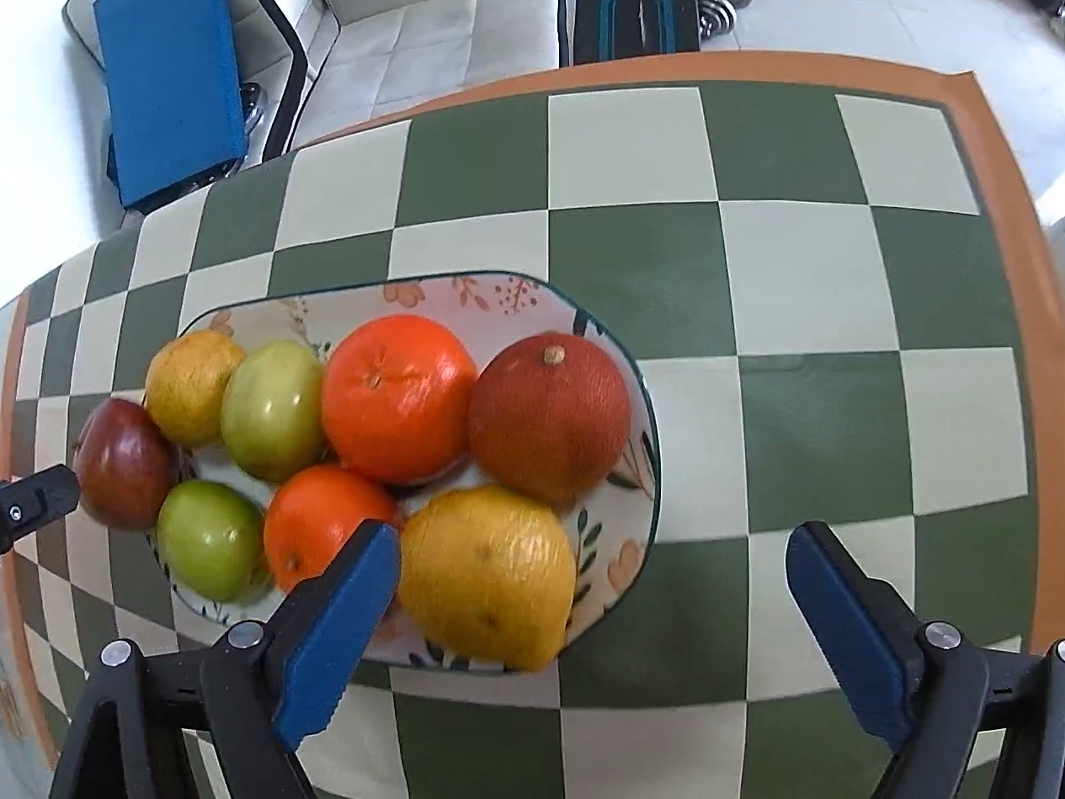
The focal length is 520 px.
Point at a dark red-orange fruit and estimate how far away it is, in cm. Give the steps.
Location: (549, 417)
Edge pixels: (507, 486), (594, 344)
Size in pixels = √((594 − 507)² + (486 − 344)²) = 167 px
Actual size ≈ 5.4 cm
Depth = focal length × actual size / size in pixels = 520 × 5.4 / 167 = 16.8 cm
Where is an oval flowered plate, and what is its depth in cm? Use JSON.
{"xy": [469, 295], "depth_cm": 20.7}
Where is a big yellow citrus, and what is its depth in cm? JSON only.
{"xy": [486, 589], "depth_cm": 14.3}
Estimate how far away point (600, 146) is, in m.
0.242
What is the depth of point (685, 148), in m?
0.237
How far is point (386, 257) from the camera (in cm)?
24.1
